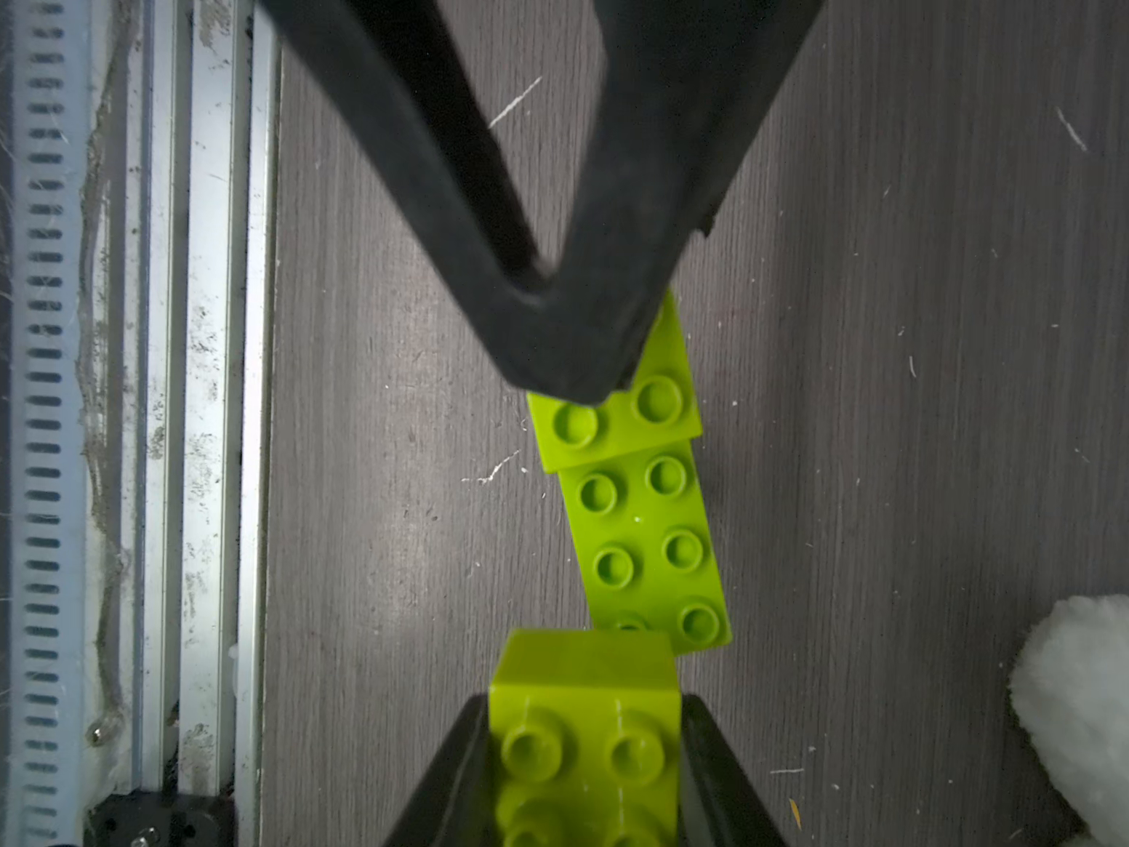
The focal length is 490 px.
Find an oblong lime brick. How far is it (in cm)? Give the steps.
Location: (646, 544)
Edge pixels: (581, 569), (710, 540)
Size in the image = √((710 − 581)² + (569 − 540)²) = 132 px
Real size ≈ 3.0 cm
Distance = focal length × real size ÷ size in the image = 490 × 3.0 ÷ 132 = 11.1 cm
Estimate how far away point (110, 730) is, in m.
0.250
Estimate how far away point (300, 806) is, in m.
0.252
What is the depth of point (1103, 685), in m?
0.179
